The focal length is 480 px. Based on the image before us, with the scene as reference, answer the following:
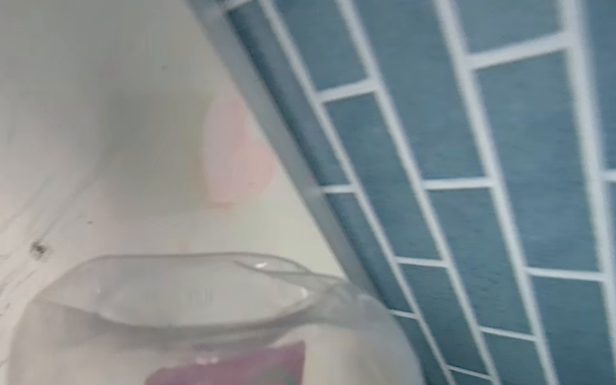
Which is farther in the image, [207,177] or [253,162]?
[253,162]

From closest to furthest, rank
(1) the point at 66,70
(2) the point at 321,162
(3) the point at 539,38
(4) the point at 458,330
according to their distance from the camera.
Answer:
(1) the point at 66,70
(3) the point at 539,38
(2) the point at 321,162
(4) the point at 458,330

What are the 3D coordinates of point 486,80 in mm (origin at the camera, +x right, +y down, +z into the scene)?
(72, -41, 236)

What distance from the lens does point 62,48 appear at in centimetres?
18.9

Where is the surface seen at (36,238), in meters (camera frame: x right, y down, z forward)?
(-0.107, 0.016, 0.174)

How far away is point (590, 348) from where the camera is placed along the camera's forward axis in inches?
12.39

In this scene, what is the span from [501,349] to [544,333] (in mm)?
42

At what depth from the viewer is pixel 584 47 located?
0.690 ft

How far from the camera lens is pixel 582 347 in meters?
0.318

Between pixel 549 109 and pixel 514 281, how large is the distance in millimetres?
115

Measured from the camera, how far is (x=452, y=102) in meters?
0.250

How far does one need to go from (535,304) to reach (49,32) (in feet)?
0.965

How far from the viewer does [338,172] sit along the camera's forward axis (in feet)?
1.055

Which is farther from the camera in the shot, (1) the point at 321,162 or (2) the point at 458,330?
(2) the point at 458,330

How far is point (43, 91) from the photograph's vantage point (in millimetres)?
182

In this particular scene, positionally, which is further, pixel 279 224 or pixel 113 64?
pixel 279 224

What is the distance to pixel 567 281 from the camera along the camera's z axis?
28.9 cm

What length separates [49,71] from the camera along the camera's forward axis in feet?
0.604

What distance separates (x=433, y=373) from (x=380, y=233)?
167 mm

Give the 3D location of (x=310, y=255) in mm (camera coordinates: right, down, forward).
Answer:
(0, 38, 300)

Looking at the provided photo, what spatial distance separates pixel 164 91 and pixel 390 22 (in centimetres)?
10.4

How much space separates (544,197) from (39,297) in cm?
23.6

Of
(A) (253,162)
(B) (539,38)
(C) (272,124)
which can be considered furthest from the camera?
(C) (272,124)
